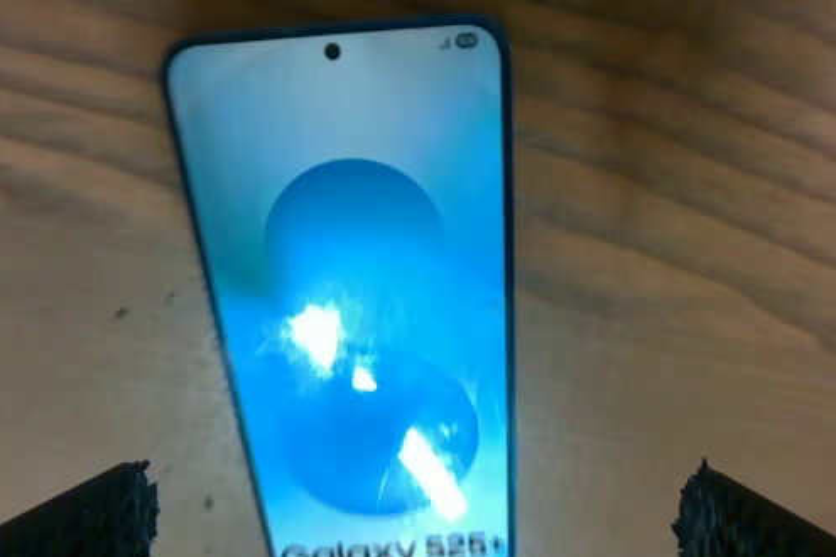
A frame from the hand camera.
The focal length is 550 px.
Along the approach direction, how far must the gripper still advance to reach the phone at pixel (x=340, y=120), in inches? 2.2
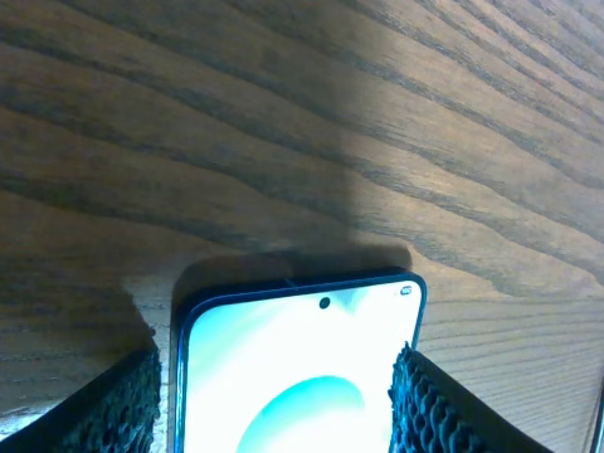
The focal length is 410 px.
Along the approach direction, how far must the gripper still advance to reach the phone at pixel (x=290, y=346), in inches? 0.4
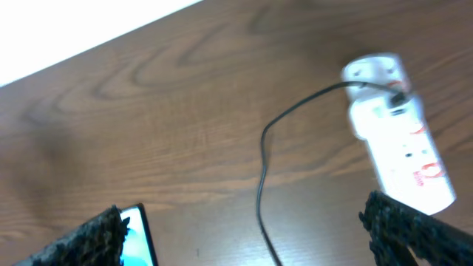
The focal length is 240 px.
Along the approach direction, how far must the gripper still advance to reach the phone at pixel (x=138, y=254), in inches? 8.0
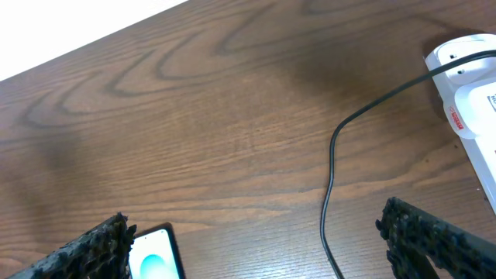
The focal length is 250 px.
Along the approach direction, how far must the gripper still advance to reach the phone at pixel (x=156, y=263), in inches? 6.4
